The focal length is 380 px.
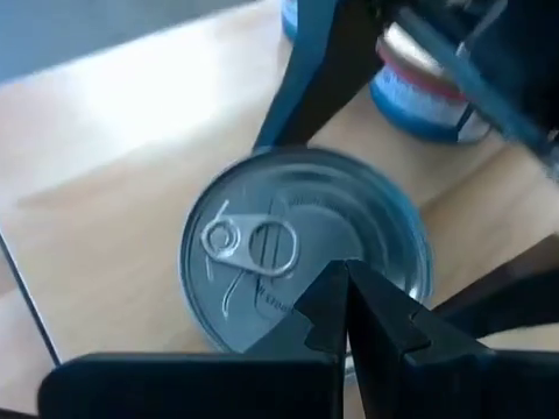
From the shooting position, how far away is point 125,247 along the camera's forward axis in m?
0.172

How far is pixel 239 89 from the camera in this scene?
0.223 meters

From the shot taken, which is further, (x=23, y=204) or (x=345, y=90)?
(x=23, y=204)

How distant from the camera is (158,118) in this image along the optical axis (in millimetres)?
209

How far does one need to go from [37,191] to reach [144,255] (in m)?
0.062

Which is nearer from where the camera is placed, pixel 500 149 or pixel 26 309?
pixel 26 309

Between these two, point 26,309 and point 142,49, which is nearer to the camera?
point 26,309

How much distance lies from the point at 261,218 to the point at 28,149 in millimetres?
140

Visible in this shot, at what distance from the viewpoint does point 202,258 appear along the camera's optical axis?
123 mm

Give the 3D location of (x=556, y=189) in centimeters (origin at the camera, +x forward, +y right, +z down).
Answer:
(23.9, 18.8, -1.4)

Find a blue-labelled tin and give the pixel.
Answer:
[429,94]

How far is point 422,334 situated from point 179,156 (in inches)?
6.29

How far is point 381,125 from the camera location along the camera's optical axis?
23.3 centimetres

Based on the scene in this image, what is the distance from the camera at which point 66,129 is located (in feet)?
0.671

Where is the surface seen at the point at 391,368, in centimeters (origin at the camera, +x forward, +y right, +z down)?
(6.2, 1.9, 2.7)

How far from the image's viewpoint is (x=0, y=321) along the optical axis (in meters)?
0.192

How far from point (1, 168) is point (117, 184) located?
0.056m

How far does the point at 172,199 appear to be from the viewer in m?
0.183
